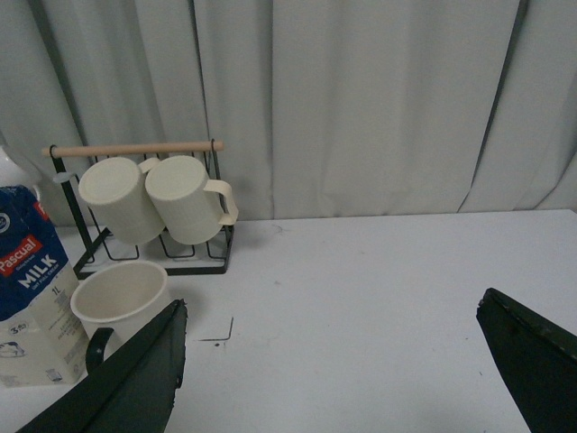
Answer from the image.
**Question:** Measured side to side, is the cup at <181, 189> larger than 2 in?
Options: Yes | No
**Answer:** Yes

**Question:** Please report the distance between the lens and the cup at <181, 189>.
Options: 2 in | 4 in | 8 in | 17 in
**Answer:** 17 in

